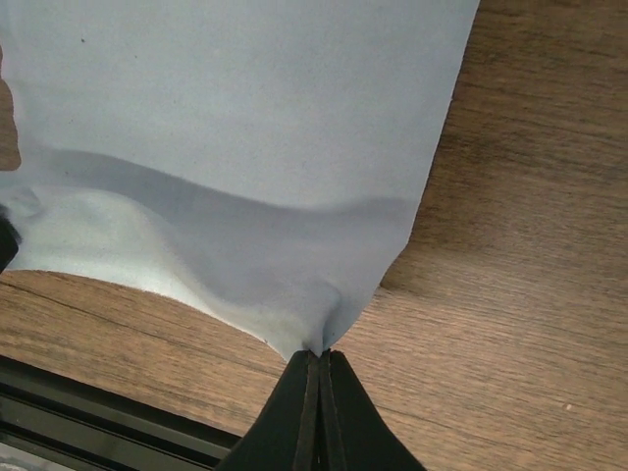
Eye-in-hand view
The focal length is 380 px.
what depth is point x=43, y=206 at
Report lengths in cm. 13.0
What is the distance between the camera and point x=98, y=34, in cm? 10.9
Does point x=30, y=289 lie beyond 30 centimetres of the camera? No
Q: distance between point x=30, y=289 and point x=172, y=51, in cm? 12.1
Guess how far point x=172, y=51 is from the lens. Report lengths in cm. 10.6
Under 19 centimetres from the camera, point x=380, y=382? Yes
